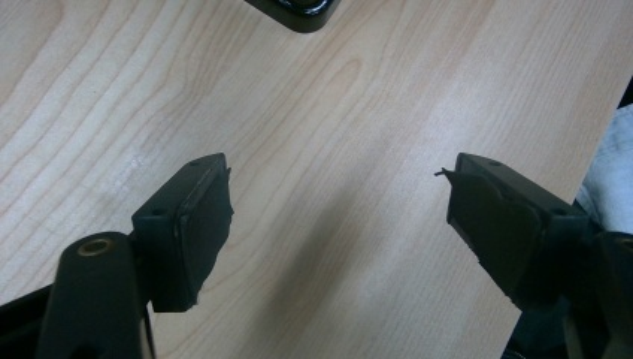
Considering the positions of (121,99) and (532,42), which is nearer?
(121,99)

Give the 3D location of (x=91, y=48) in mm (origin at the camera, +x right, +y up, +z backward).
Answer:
(-100, 59, -143)

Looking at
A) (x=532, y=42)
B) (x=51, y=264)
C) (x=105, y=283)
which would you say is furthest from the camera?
(x=532, y=42)

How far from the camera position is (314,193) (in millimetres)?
146

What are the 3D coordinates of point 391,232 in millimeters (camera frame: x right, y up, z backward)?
(34, -24, -148)

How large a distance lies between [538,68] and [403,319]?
14.3 cm

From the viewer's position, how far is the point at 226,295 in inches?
5.43

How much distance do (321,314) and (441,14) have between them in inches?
6.17

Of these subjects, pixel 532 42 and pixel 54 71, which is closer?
pixel 54 71

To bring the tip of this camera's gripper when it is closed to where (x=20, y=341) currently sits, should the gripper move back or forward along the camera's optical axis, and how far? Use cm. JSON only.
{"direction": "back", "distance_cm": 5.3}

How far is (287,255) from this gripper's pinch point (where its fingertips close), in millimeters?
49

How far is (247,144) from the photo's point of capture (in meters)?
0.146

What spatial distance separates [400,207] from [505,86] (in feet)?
0.273

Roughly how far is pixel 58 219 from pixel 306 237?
0.343 ft

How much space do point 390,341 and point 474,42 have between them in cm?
15.0

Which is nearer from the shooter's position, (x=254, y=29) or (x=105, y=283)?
(x=105, y=283)

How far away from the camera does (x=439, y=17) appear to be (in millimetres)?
163

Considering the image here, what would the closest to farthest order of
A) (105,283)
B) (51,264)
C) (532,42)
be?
(105,283) → (51,264) → (532,42)

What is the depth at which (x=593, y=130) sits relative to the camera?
0.539 ft

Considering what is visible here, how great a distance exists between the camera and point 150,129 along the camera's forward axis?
14.2cm

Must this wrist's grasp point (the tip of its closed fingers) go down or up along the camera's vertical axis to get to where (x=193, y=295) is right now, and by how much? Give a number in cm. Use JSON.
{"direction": "down", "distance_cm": 2.6}

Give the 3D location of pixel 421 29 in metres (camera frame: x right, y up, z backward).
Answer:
(0.053, 0.075, -0.161)

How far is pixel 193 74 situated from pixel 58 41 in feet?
0.196

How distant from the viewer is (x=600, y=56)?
17.0cm

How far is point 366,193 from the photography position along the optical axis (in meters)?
0.149

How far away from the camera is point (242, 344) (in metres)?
0.136

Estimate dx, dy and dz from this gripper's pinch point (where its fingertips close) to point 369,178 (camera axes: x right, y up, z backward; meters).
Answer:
(0.015, 0.002, -0.038)
